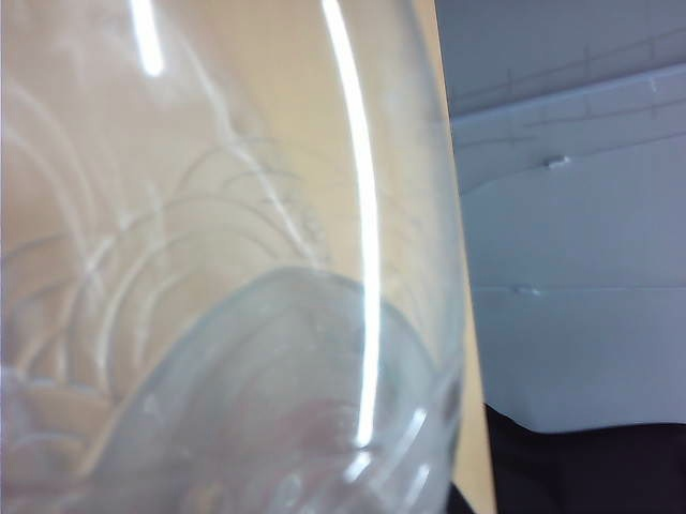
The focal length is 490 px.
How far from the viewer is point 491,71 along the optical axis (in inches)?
62.85

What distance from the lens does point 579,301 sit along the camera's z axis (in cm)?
155.9

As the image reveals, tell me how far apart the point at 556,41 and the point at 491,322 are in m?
0.921

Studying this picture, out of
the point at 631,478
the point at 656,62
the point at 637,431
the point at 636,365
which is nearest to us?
the point at 631,478

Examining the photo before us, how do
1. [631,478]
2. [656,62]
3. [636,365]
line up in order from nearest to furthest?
[631,478], [656,62], [636,365]

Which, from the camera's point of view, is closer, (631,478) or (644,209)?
(631,478)

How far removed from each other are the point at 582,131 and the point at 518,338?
698mm

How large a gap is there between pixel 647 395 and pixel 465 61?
47.54 inches

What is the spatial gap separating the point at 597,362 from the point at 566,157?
2.144 ft

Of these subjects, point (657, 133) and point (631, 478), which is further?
point (657, 133)

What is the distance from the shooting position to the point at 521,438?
55.64 inches

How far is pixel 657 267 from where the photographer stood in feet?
4.741

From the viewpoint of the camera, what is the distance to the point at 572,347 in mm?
1582

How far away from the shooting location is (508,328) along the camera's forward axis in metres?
1.674

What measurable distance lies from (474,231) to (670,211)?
57.1 centimetres

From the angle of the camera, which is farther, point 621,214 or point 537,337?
point 537,337

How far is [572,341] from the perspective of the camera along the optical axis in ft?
5.183

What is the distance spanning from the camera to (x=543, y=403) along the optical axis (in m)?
1.643

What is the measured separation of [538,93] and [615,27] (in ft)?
0.861

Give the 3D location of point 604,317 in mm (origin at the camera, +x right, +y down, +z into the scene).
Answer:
(796, 194, 1531)

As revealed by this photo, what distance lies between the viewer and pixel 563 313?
1.586 meters

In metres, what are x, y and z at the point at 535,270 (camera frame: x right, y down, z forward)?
(0.614, 0.049, 1.612)

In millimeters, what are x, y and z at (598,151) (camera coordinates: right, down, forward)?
(753, -314, 1479)
